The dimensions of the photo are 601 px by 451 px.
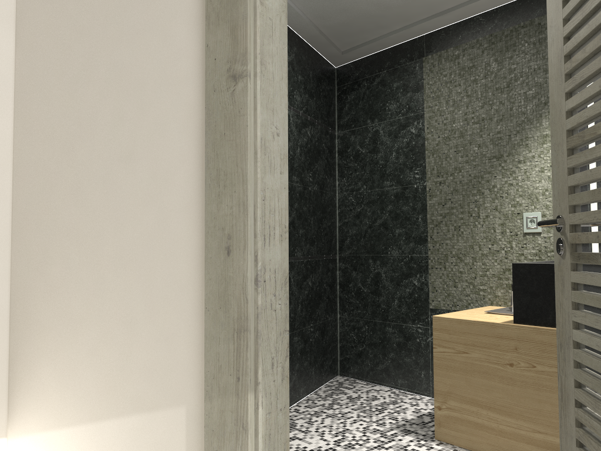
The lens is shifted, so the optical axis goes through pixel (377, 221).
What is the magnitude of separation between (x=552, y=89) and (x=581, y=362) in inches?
38.5

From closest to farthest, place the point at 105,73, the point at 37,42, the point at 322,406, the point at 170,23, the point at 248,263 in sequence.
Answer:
the point at 248,263 → the point at 170,23 → the point at 105,73 → the point at 37,42 → the point at 322,406

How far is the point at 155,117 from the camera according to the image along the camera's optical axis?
145cm

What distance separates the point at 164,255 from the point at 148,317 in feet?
0.61

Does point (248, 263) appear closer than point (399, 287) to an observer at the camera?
Yes

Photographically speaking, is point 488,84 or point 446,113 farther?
point 446,113

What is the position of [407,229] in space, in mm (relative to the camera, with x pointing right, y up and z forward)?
(240, -65, 4078)

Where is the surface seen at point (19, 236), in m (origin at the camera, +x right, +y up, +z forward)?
(-1.21, -0.05, 1.74)

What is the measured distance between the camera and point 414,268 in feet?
13.2

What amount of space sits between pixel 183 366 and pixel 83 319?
440 mm

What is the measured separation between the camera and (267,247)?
1284 mm

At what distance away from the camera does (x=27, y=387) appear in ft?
5.54

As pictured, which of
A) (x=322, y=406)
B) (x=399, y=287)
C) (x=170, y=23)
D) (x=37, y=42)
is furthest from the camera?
(x=399, y=287)

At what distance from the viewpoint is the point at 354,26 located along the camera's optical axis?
392cm

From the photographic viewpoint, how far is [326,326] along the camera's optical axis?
14.3ft

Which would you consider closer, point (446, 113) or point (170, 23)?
point (170, 23)

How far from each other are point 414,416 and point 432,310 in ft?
2.58

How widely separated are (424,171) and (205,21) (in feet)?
8.95

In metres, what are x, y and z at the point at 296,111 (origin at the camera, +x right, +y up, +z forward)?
(-0.62, 0.84, 3.91)

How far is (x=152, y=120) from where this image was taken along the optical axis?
1457 mm

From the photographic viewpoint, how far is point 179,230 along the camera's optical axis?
54.8 inches

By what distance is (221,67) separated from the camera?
1324mm

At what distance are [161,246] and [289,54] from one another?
2.75 metres
